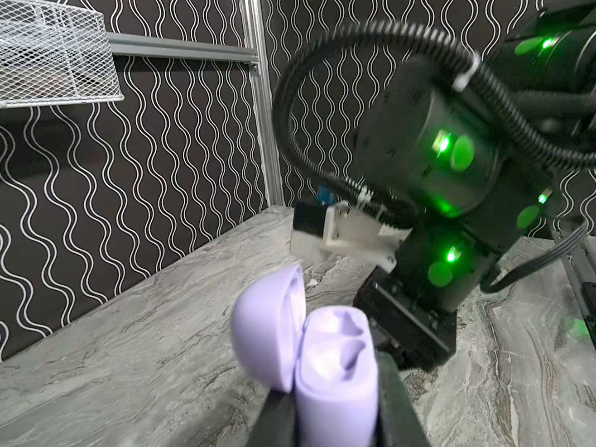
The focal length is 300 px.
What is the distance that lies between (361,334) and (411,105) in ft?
0.343

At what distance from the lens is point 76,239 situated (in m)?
0.576

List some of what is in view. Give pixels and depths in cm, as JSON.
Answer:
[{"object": "lavender charging case", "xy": [335, 397], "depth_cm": 6.9}]

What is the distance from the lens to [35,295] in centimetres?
54.2

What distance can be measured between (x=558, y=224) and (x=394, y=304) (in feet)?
2.059

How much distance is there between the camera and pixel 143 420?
0.367 m

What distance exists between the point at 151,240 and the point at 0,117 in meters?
0.287

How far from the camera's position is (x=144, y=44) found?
0.579m

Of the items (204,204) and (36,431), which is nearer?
(36,431)

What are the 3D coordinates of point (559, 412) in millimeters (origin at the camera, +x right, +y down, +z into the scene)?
(262, 177, 283)

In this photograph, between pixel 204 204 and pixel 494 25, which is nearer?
pixel 494 25

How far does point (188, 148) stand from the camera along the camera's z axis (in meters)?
0.723

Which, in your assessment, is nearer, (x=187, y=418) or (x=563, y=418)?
(x=563, y=418)

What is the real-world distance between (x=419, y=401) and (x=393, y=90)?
0.306 metres

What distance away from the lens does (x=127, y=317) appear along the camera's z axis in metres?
0.535

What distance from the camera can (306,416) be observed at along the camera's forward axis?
7.2 cm

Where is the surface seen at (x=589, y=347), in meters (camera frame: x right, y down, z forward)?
(0.357, 0.143, 0.335)

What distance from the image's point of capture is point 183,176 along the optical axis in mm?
724
